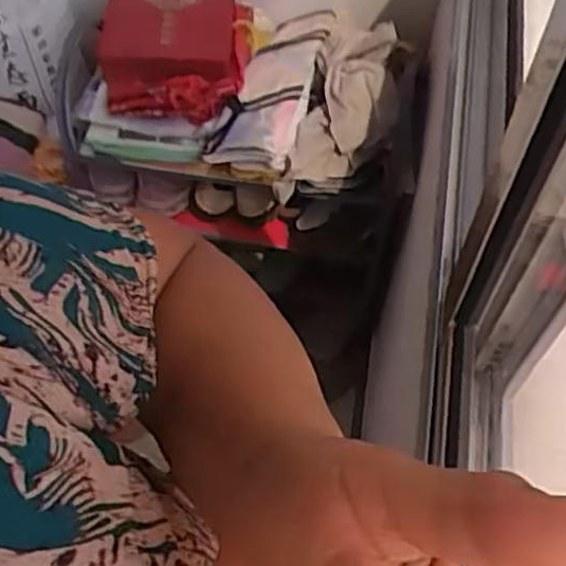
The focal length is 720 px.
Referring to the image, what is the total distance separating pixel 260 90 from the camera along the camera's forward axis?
1014 mm

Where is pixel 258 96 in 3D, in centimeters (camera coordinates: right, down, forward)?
(-3.5, -26.4, 100.9)

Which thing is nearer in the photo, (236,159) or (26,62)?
(236,159)

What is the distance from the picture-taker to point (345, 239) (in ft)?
3.48

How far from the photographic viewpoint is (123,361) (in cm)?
28.4

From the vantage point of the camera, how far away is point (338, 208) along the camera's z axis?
1.03 m

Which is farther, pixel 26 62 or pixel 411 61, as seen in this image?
pixel 26 62

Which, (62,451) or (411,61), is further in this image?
(411,61)

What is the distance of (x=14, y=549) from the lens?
8.88 inches

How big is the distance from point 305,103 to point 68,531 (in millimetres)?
819

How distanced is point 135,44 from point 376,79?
0.37 meters

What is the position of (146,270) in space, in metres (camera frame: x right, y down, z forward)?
(-0.060, -0.006, 0.319)

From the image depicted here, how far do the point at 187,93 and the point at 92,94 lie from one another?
6.40 inches

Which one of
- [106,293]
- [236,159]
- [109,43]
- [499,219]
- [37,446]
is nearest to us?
[37,446]

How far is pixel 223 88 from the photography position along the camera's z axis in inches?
39.88

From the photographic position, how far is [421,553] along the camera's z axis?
175 mm

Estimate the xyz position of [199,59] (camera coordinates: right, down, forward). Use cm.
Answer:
(-11.8, -31.6, 100.5)

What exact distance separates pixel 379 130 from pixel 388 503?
2.686 ft

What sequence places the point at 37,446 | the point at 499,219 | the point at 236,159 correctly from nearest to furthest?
the point at 37,446 < the point at 499,219 < the point at 236,159

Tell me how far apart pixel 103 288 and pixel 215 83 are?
784mm

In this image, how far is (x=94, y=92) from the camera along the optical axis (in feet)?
3.52

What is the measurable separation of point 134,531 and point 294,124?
0.76 meters

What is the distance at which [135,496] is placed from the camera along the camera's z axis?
28.3 cm
